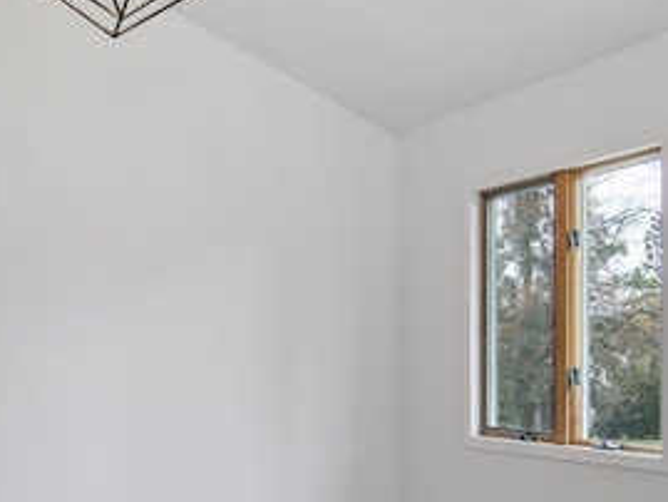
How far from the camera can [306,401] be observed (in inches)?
163

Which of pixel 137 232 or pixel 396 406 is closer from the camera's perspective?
pixel 137 232

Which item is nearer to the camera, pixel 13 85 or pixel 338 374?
pixel 13 85

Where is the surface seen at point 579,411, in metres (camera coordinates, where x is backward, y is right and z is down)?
(-3.63, 1.09, 0.73)

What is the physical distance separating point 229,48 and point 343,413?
196 centimetres

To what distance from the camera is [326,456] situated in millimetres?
4157

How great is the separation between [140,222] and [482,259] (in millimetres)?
1716

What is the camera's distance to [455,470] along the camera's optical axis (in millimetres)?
4047

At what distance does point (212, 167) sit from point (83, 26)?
0.86 m

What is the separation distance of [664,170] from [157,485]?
253 centimetres

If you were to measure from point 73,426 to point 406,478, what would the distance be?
1.88 m

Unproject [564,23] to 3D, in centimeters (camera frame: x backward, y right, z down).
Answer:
(-338, 89, -87)

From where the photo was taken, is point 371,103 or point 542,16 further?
point 371,103

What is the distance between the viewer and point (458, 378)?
13.5 ft

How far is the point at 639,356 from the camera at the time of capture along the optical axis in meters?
3.38

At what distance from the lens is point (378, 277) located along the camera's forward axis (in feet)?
14.7

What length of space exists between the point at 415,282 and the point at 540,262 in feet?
2.49

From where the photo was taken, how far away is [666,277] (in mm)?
3217

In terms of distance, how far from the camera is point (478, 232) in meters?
4.15

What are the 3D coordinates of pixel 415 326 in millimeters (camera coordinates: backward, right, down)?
(-4408, 438, 425)

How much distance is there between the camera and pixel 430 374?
168 inches
